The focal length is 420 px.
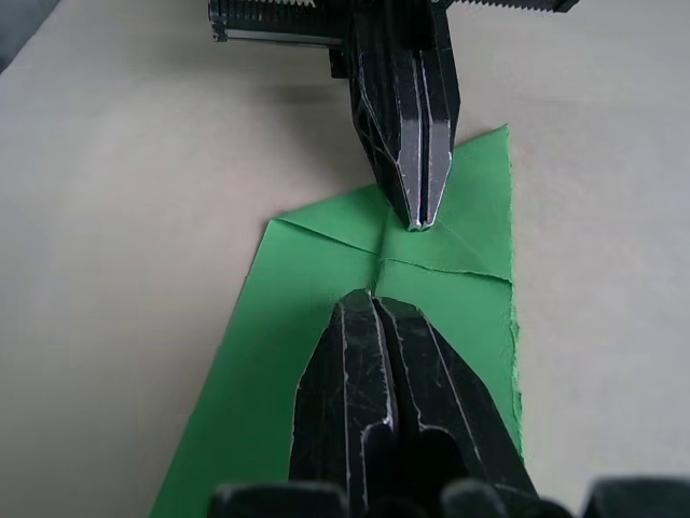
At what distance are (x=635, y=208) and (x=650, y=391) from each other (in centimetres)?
6.5

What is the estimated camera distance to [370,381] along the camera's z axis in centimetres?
6.2

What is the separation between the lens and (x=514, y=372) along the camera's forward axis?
0.105 metres

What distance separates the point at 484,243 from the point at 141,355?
10.0cm

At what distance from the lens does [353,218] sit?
0.128m

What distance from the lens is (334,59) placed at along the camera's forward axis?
0.479 ft

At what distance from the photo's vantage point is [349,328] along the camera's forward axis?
7.1 cm

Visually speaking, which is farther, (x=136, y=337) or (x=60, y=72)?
(x=60, y=72)

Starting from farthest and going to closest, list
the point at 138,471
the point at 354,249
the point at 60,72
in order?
the point at 60,72 > the point at 354,249 > the point at 138,471

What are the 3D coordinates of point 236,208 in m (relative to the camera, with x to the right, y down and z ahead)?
(-0.034, -0.015, 0.132)

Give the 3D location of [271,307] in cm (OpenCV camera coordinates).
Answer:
(-2.0, 1.3, 11.2)

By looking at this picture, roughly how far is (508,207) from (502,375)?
56mm

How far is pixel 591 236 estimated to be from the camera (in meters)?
0.132

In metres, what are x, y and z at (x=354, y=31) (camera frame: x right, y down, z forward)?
(0.003, -0.067, 0.126)

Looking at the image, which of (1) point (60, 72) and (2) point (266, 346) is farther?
(1) point (60, 72)

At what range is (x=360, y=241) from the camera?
4.88 inches

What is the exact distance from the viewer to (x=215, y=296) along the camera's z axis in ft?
0.380

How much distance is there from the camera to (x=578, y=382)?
10.5 cm

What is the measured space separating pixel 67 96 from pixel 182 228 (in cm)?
8.2

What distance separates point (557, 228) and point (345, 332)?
0.094 metres

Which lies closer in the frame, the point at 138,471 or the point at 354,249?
the point at 138,471

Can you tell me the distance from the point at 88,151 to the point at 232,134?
0.161ft

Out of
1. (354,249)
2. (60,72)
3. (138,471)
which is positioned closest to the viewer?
(138,471)
